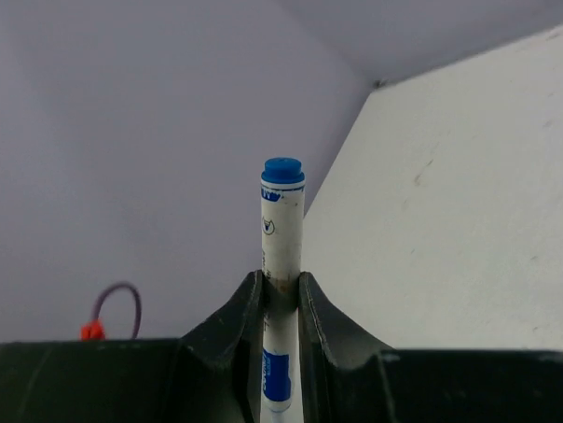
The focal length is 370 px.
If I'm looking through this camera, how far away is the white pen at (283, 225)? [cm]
12.5
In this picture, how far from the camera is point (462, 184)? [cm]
48.3
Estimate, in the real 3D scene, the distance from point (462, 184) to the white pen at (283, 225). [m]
0.433
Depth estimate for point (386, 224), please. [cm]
57.6
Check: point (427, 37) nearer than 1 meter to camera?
yes
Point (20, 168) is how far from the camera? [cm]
63.2
